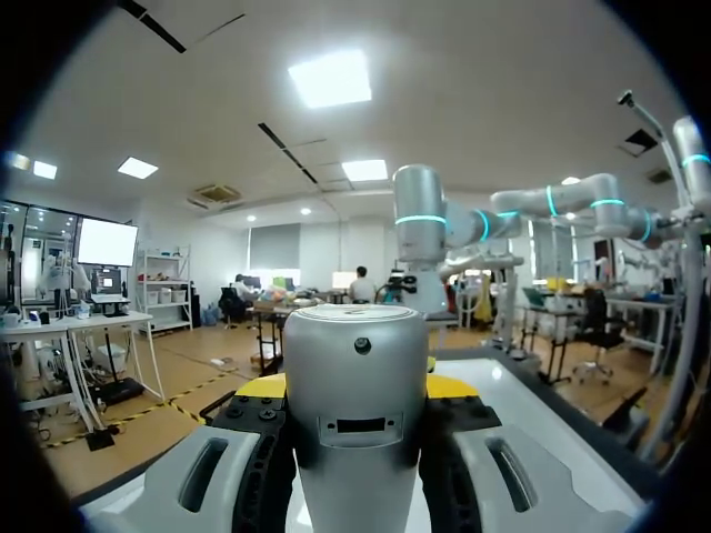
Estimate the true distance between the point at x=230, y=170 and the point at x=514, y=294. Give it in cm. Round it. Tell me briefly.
Straight line: 395cm.

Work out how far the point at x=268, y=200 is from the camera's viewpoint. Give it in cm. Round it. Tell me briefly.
Roughly 422cm from the viewpoint.

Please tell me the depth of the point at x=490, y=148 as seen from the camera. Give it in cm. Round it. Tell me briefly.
Close to 234cm.

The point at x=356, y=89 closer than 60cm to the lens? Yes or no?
no

